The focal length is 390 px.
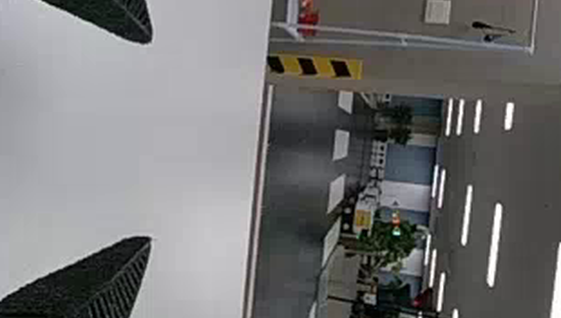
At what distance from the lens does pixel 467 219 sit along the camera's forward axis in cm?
807.7

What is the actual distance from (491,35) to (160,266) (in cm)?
186.0

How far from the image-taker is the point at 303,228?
4.950 meters

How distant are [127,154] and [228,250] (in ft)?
0.919

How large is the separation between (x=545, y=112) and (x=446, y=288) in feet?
22.681

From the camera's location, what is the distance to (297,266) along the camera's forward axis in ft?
15.994

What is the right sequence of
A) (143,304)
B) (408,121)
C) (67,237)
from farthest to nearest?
(408,121), (143,304), (67,237)

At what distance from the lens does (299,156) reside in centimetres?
438.5

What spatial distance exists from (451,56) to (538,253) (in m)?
3.473

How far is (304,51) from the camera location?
2139 mm

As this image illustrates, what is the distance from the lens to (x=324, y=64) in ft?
6.971

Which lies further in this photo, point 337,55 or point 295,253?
point 295,253

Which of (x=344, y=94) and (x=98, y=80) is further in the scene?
(x=344, y=94)

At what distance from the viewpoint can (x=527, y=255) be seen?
14.997ft

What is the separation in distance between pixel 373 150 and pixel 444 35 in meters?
13.705

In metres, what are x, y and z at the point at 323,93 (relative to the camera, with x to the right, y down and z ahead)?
(0.587, -0.903, 5.287)

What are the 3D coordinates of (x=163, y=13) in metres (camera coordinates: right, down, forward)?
(-0.109, -0.137, 0.368)

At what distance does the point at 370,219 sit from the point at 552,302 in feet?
16.772

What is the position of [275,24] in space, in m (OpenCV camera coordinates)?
(-0.019, -0.635, 1.818)

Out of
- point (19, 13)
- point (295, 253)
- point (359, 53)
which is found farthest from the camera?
point (295, 253)

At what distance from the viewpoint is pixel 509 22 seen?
1.842 m

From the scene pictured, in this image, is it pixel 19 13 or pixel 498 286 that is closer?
pixel 19 13

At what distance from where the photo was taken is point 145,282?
0.394 meters
